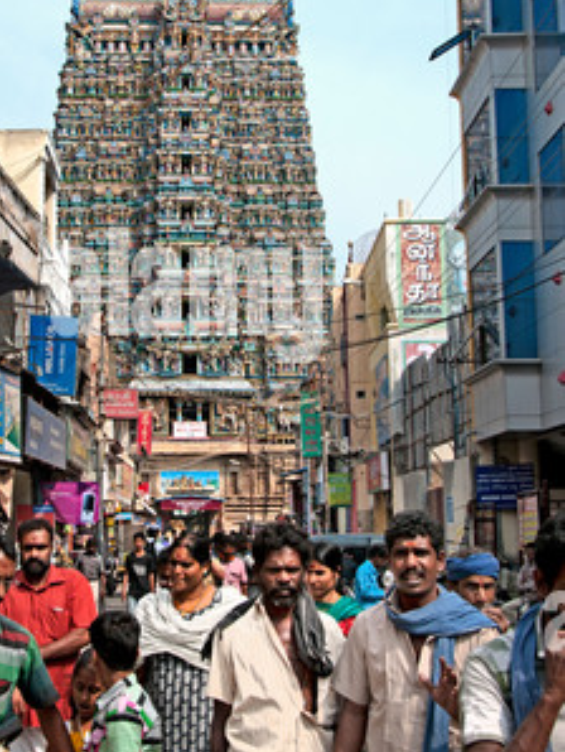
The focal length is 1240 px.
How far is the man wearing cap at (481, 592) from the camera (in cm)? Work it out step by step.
Edges: (484, 552), (498, 630)
Real size ≈ 36.8 cm
Size in pixels = sqrt((498 - 484)^2 + (630 - 552)^2) = 79 px
Depth = focal length * real size / size in pixels = 1240 * 36.8 / 79 = 577.6 cm
